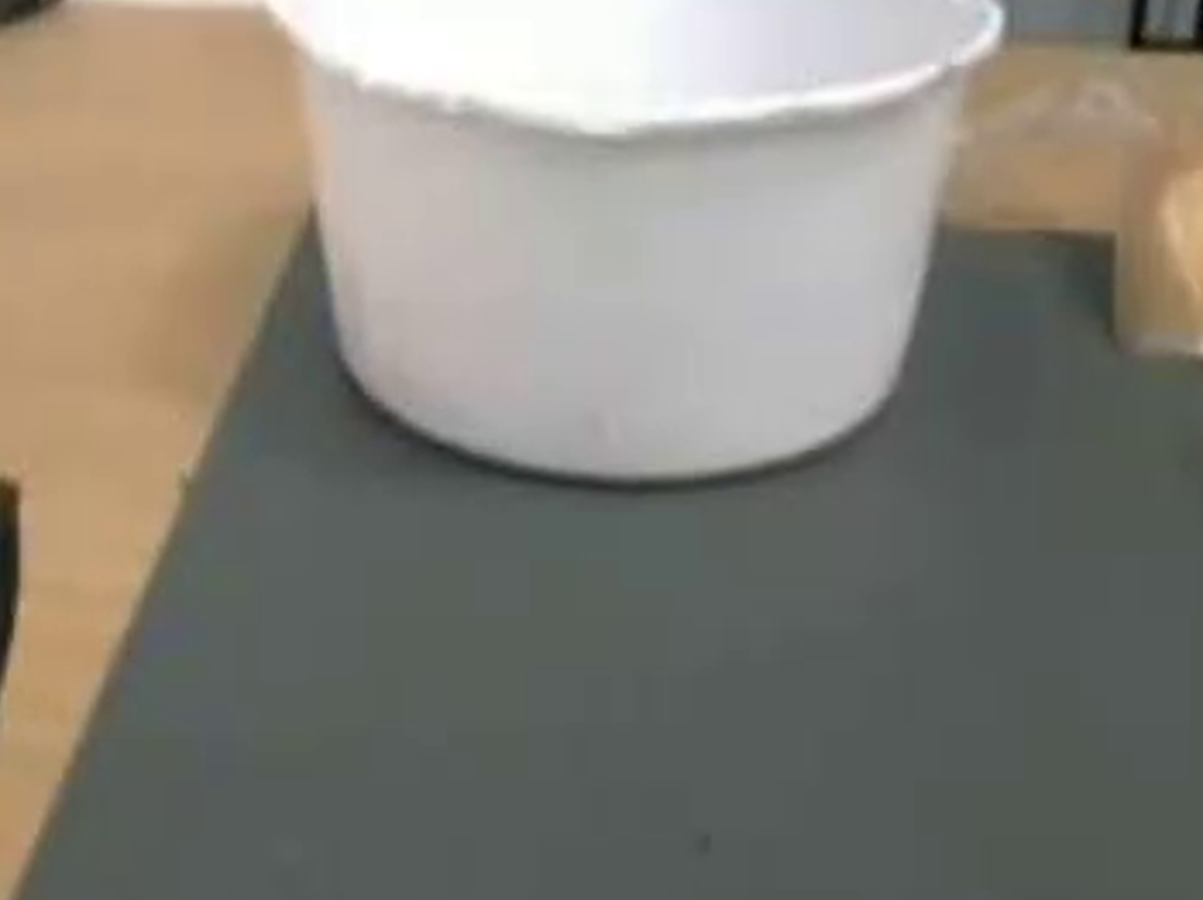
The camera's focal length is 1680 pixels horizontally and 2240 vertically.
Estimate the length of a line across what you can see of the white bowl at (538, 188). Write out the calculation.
Actual span ≈ 18.1 cm
Edge pixels: (317, 188), (940, 188)
Apparent span = 940 - 317 = 623 px
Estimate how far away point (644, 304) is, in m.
0.47
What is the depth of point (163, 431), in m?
0.53
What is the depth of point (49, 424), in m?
0.53
